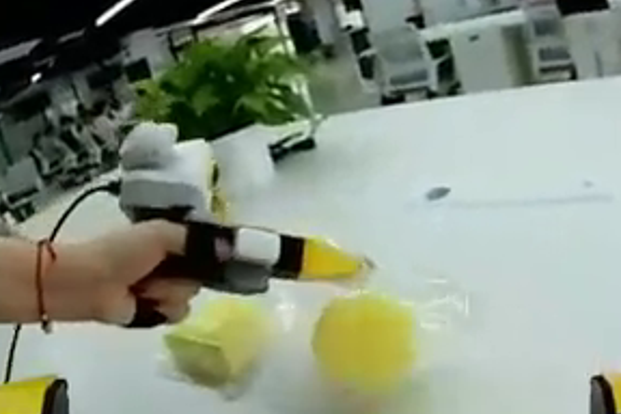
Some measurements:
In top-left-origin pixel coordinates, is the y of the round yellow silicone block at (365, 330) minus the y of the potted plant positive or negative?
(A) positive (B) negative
(A)

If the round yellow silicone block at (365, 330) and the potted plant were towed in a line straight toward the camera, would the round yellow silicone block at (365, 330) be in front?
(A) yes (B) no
(A)

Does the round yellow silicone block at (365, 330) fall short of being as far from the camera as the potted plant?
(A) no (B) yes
(B)

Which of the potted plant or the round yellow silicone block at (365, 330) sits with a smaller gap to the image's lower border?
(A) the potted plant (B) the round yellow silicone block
(B)

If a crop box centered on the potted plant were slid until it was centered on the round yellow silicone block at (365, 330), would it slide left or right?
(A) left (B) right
(B)

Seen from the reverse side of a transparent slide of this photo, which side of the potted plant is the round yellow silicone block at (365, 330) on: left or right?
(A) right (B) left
(B)

